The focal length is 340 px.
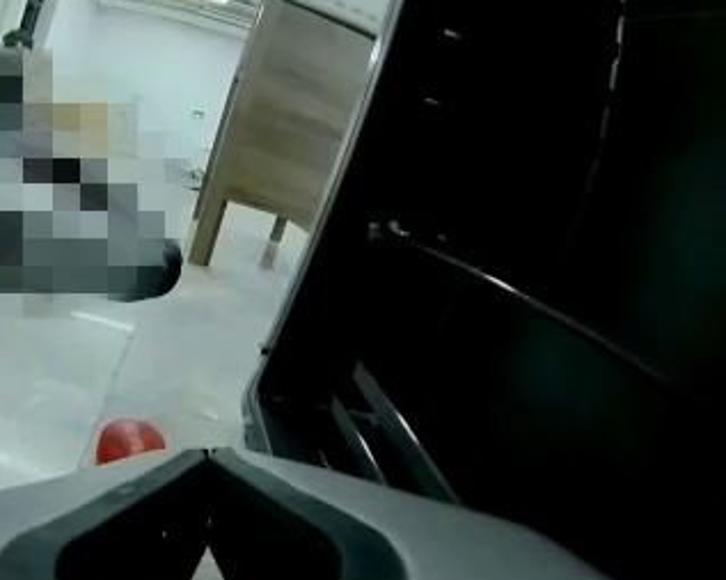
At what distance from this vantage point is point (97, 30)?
10.564ft

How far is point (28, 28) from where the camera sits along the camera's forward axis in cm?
217.1

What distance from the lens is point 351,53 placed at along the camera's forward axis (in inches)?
33.59

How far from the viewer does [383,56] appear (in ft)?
0.943

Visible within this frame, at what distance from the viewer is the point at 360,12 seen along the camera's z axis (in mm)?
3978

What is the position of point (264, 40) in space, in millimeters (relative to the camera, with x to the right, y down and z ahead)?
(-199, -629, 742)

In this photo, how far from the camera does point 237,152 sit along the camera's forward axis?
2.684 ft

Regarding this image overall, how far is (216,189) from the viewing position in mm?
828

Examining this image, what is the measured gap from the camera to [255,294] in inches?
34.72

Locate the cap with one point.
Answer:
(129, 443)

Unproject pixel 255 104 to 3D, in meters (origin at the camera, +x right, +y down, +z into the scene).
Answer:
(-0.243, -0.475, 0.793)
